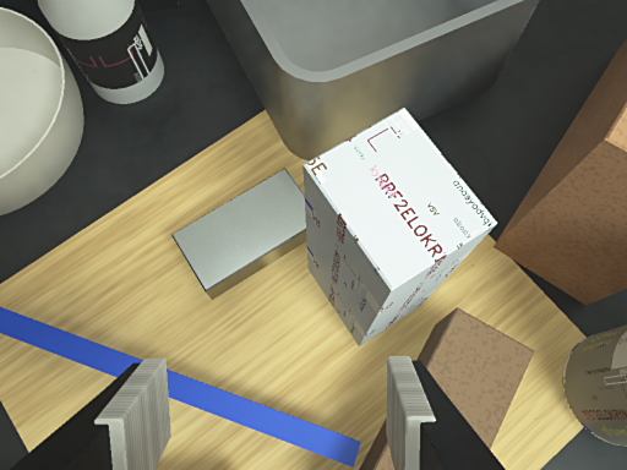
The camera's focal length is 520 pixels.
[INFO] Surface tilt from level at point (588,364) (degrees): 90
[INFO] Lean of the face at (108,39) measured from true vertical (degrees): 0
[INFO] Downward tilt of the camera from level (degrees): 70
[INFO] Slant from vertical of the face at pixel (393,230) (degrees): 90
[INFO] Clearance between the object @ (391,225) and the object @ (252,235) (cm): 1.4
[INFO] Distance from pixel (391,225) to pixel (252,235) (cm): 12.1
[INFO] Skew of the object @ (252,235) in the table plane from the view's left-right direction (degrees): 33
